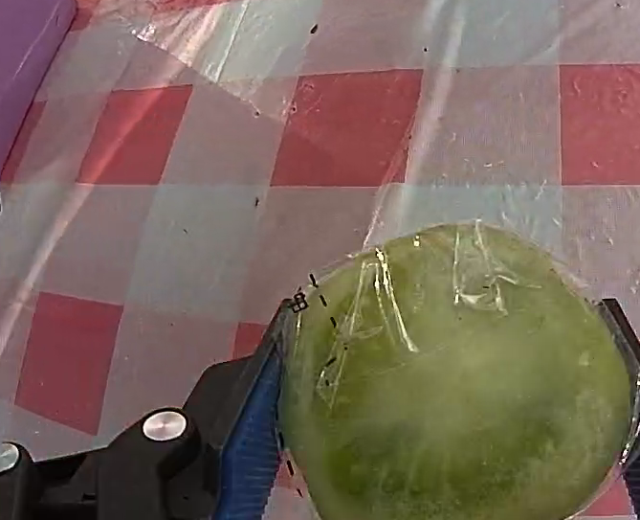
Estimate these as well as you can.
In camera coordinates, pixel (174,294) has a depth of 23.3 cm.
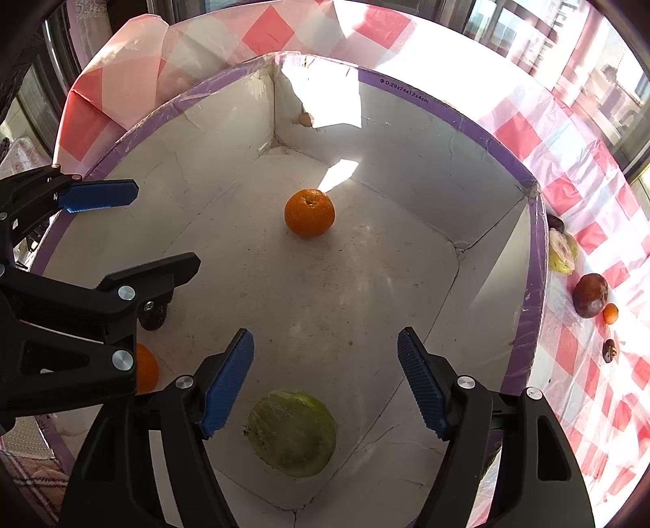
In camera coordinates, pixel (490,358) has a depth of 10.5 cm.
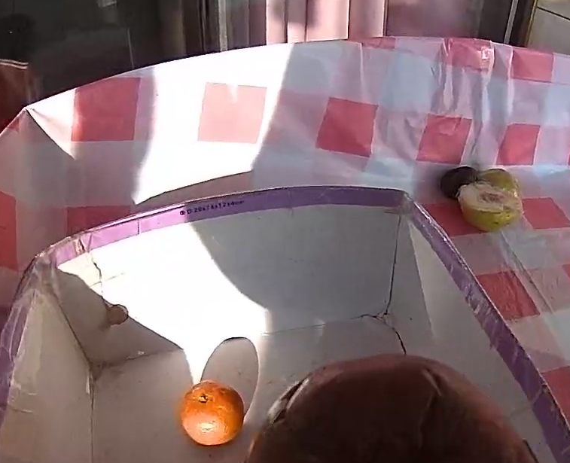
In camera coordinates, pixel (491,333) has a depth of 20.9 cm.
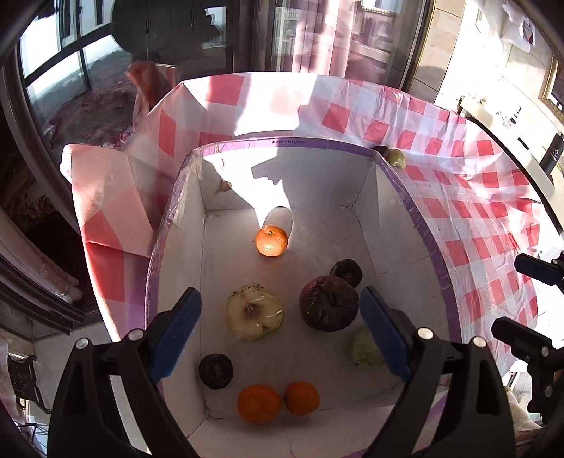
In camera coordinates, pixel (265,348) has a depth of 22.5 cm.
